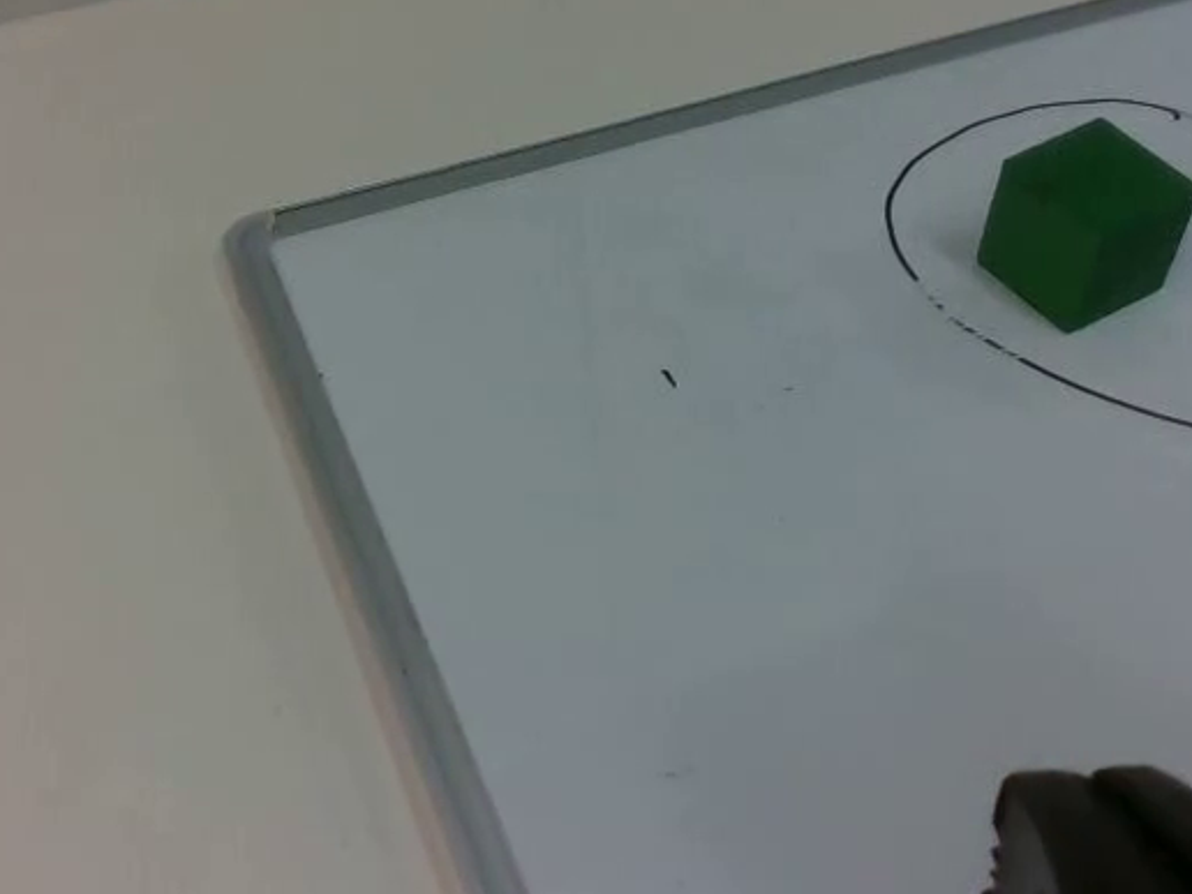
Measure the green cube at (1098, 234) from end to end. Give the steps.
Real span ≈ 7.8 cm
Opposite edges: (1000, 166), (1163, 280)
Span in the image = √((1163 − 1000)² + (280 − 166)²) = 199 px
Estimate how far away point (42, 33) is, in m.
0.69
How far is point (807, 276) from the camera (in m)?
0.56
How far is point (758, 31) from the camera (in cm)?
67.9
